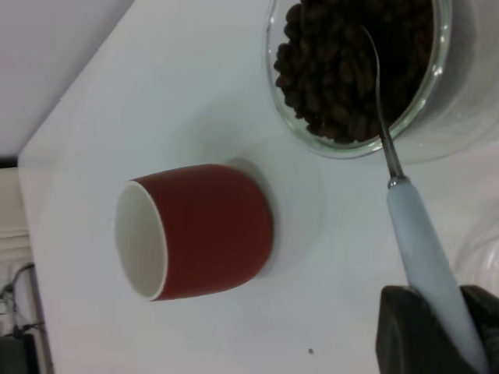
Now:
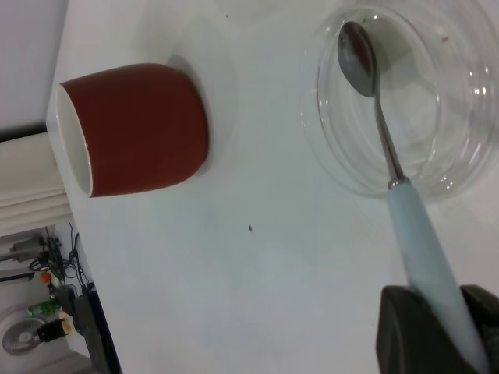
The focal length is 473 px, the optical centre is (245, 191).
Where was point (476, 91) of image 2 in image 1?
out of view
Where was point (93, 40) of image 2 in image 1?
[120, 103]
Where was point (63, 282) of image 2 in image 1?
out of view
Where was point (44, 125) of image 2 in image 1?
[14, 160]
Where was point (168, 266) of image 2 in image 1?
[172, 350]
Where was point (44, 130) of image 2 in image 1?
[14, 165]
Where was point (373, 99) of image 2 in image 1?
out of view
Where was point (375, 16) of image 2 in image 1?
out of view
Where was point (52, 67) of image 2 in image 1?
[47, 110]
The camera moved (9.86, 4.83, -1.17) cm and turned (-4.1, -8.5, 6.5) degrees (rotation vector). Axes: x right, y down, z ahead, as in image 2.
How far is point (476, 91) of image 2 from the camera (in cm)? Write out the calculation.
Same point in image 1: out of view, so can't triangulate
Estimated depth ≈ 16.7 cm
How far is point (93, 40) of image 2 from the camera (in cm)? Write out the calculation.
Same point in image 1: (120, 103)
Lens distortion: small
With the camera's turn undone = (120, 103) rotated by (4.1, 8.5, -6.5) degrees = (181, 81)
Disparity in x = 181 - 93 = 88 px
Pixels from centre = 181 - 245 = -64 px
Depth = (focal length * move right - pixels from centre * move ahead) / disparity = (473 * 9.86 - (-64) * (-1.17)) / 88 = (4663.78 - 74.88) / 88 = 4588.9 / 88 = 52.1 cm
